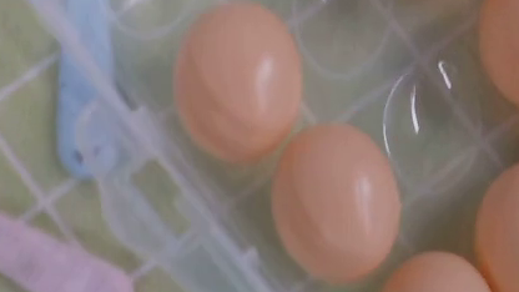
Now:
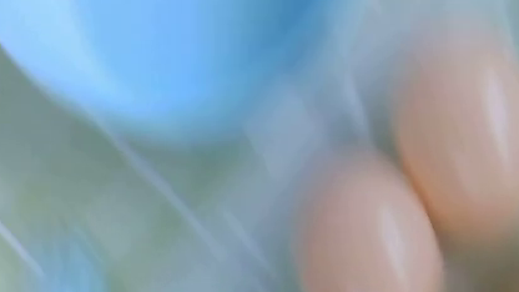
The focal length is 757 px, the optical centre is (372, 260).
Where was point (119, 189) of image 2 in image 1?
out of view
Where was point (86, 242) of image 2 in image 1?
out of view
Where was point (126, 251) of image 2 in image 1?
out of view
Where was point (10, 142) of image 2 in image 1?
out of view
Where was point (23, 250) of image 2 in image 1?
out of view
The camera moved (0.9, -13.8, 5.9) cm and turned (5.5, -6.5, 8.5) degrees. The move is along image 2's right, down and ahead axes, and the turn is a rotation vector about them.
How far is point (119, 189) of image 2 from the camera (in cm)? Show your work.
Same point in image 1: out of view, so can't triangulate
Depth ≈ 28.0 cm
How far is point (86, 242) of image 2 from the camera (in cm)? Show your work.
Same point in image 1: out of view, so can't triangulate
Depth ≈ 27.7 cm
